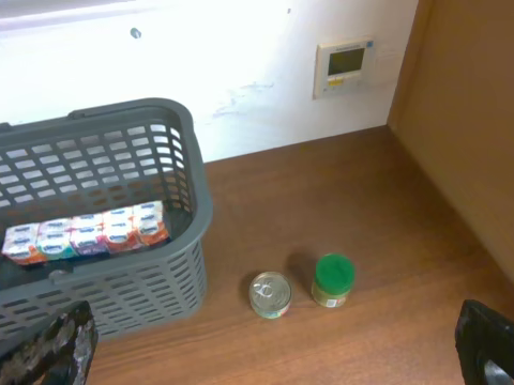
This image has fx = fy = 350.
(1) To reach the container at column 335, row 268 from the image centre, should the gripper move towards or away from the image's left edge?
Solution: away from
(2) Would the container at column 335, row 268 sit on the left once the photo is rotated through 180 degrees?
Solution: yes
